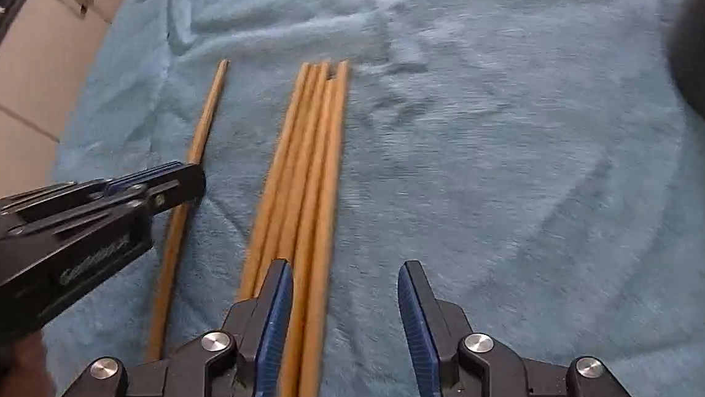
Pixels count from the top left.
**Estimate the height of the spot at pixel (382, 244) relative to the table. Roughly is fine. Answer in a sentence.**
Its height is 0.00 m.

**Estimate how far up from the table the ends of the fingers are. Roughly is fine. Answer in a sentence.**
I'd estimate 0.03 m.

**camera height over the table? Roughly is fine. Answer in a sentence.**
It's 0.16 m up.

